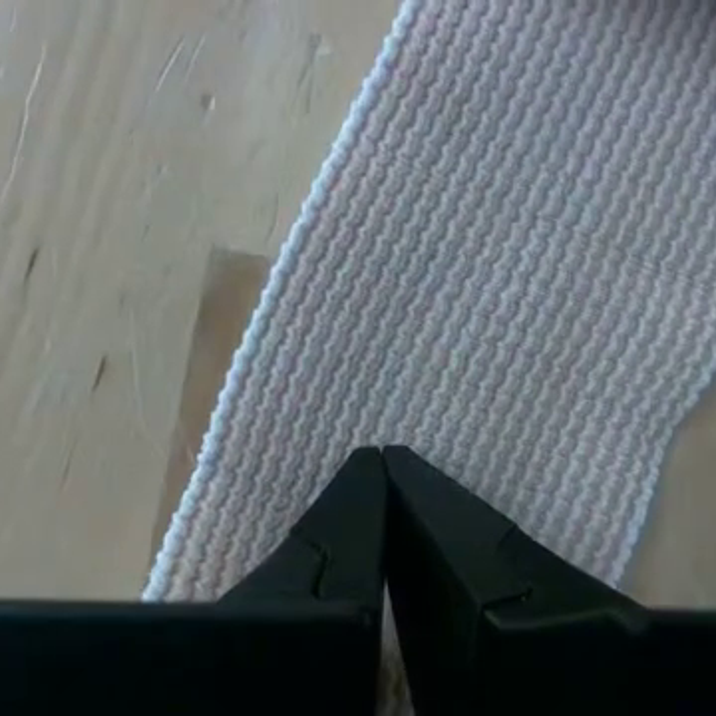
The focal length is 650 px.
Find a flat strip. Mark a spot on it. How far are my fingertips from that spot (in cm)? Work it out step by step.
Where the fingertips would meet: pixel (375, 476), depth ≈ 11.0 cm
Flat strip: pixel (530, 281), depth ≈ 10.6 cm
Ahead = object depth − fingertip depth = 10.6 − 11.0 = -0.4 cm
Right of the fingertips ≈ 2.5 cm
Down from the fingertips ≈ -3.3 cm
Distance = √(ahead² + right² + down²) = √((-0.4)² + 2.5² + (-3.3)²) = 4.2 cm
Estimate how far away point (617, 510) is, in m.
0.11
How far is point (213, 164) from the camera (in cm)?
10.7
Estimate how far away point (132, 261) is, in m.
0.11
